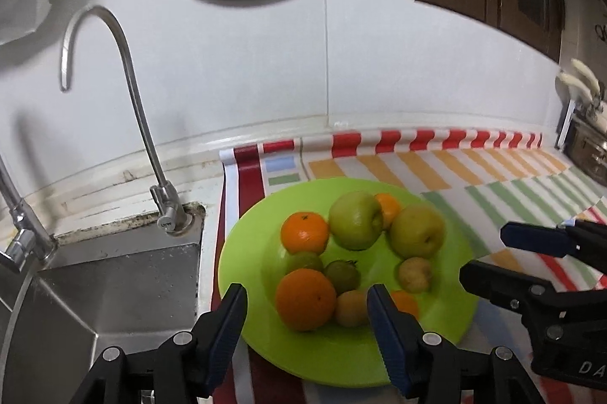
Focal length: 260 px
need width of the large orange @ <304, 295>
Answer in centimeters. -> 3.9 centimeters, roughly.
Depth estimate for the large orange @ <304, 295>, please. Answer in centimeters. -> It's about 15.4 centimeters away.
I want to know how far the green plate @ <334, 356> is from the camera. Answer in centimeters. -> Close to 14.9 centimeters.
